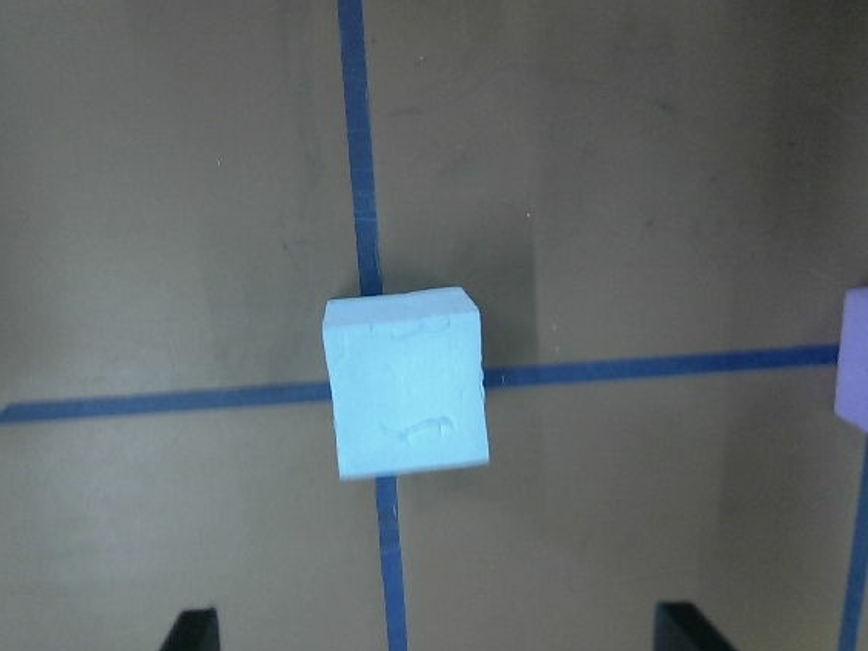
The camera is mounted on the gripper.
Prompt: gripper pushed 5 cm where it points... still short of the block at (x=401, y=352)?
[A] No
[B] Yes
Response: B

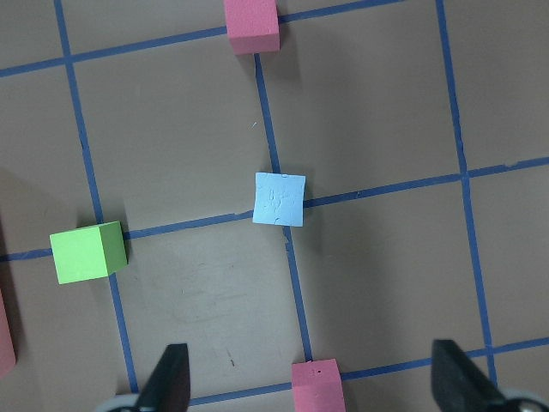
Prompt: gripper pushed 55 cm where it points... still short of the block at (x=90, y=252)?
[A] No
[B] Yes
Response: A

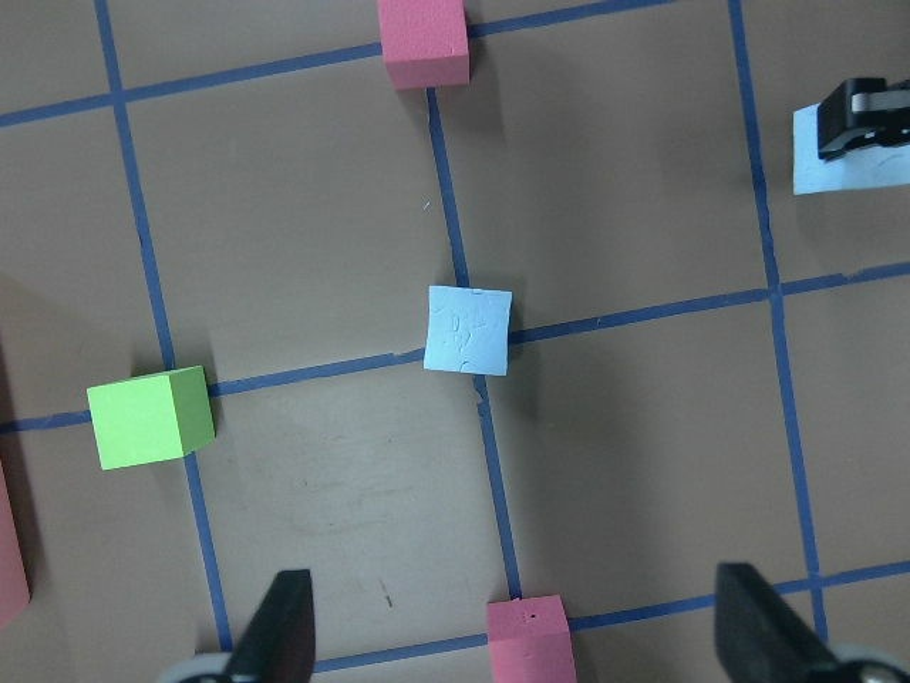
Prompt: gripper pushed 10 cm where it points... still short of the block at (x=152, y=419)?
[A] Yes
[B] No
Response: A

